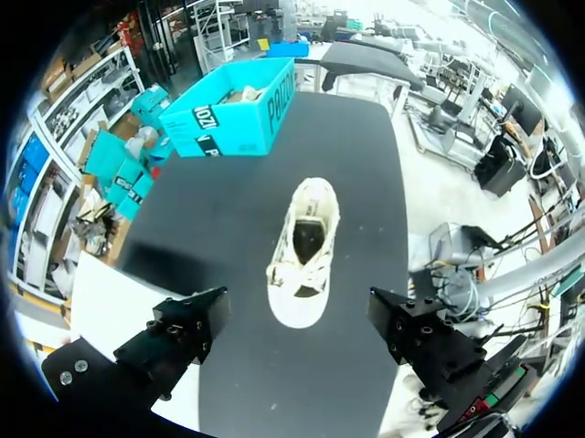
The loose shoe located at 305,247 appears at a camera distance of 28.1 cm.
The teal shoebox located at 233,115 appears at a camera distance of 34.5 cm.
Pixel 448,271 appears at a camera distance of 77.0 cm.
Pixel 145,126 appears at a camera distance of 133.0 cm.
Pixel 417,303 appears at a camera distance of 7.4 cm.
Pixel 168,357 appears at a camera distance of 4.3 cm.
